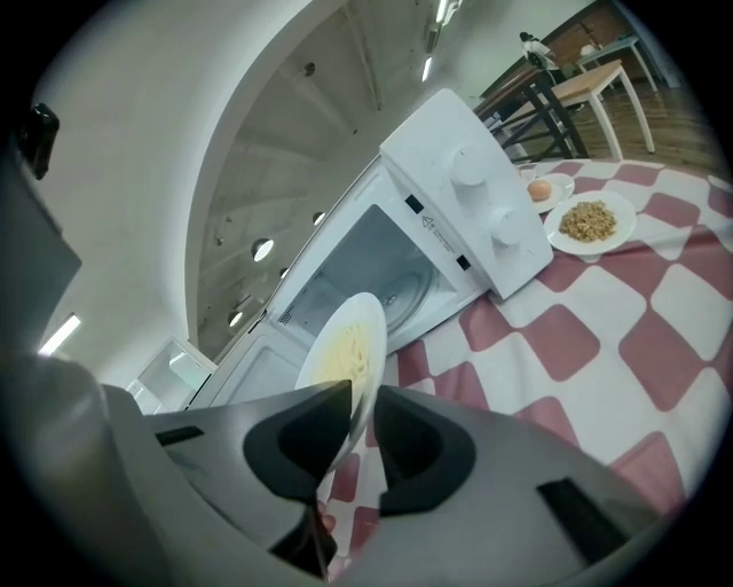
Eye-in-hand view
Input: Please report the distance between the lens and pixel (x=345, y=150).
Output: 360.5cm
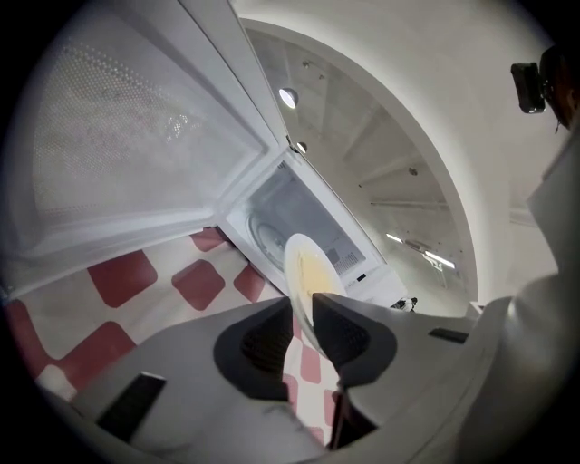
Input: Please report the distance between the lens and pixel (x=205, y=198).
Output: 18.8cm
